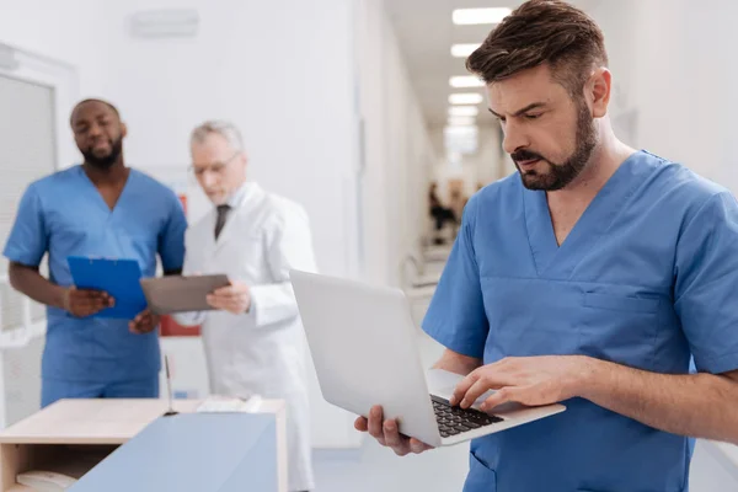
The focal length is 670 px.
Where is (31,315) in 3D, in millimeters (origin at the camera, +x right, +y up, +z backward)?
(-1483, -305, -2924)

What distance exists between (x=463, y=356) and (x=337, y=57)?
2382mm

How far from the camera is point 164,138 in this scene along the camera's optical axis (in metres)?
3.43

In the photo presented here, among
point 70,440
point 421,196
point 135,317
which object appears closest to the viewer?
point 70,440

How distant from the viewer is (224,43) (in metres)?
3.38

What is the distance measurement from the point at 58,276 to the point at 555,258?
1850 mm

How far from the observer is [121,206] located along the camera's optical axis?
93.8 inches

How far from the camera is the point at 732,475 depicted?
304cm

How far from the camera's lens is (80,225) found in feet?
7.55

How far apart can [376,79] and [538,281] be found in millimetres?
3344

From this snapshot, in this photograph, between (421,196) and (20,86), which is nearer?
(20,86)

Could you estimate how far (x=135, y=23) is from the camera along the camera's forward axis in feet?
11.1

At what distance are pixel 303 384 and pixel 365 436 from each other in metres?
1.37

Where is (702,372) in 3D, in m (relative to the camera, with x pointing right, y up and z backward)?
(0.48, -0.18, -0.96)

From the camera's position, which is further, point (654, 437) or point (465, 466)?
point (465, 466)

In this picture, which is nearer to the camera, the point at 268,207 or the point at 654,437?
the point at 654,437

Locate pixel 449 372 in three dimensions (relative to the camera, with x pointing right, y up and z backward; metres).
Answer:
(0.14, -0.22, -1.18)

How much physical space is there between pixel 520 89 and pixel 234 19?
2.69 metres

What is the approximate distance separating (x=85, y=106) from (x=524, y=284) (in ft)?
6.00

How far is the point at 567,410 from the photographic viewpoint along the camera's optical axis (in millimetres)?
1036

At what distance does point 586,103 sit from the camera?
101cm

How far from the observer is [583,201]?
1110 mm

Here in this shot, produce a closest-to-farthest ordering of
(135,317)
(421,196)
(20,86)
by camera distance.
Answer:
(135,317) < (20,86) < (421,196)
